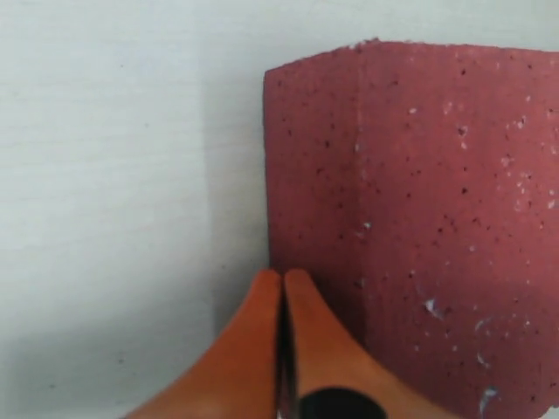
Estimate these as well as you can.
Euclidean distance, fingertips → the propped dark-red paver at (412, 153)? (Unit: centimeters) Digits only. 5.3
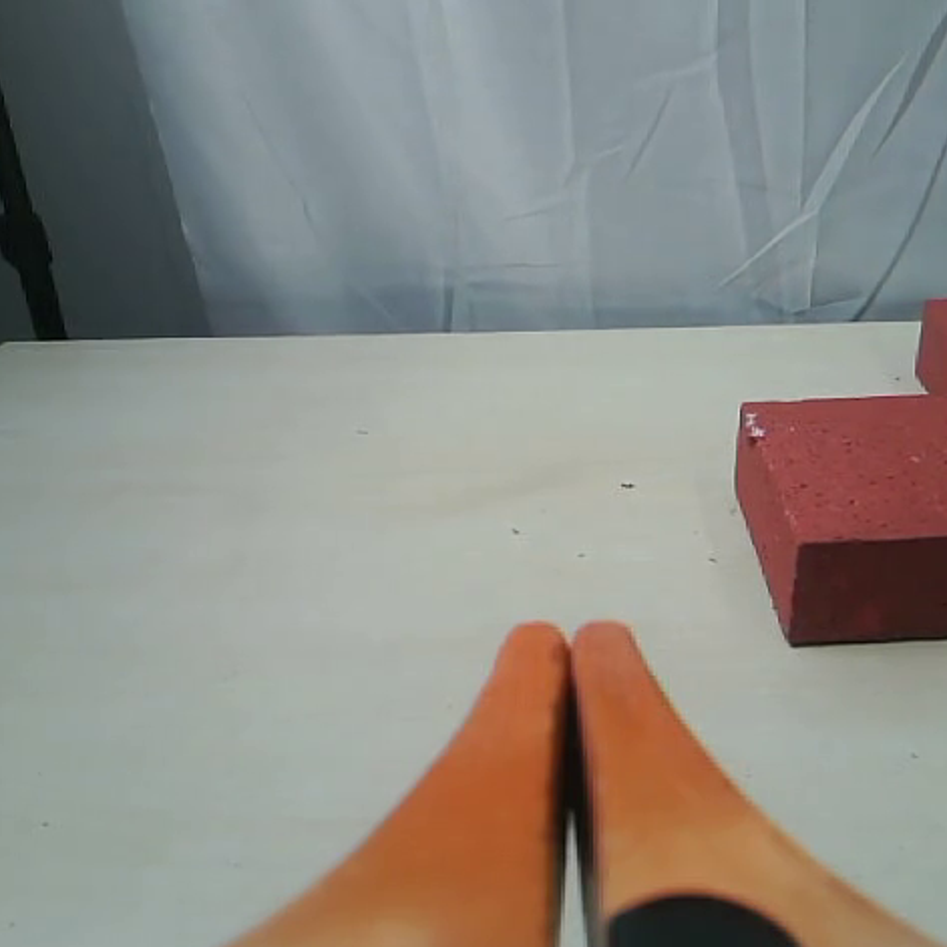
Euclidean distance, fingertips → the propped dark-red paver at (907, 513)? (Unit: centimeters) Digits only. 30.5
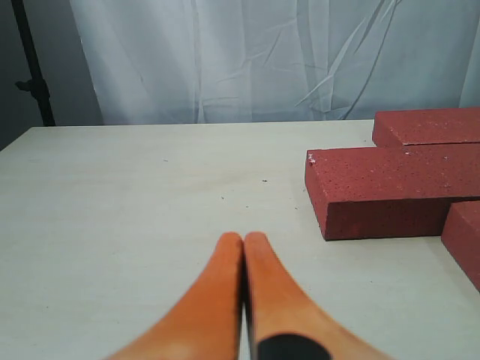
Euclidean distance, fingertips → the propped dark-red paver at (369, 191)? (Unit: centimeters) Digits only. 30.5
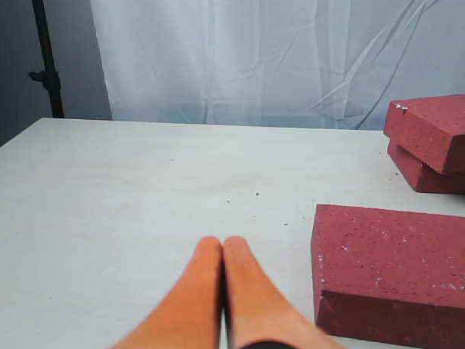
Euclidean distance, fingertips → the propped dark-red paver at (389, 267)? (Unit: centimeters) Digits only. 23.9
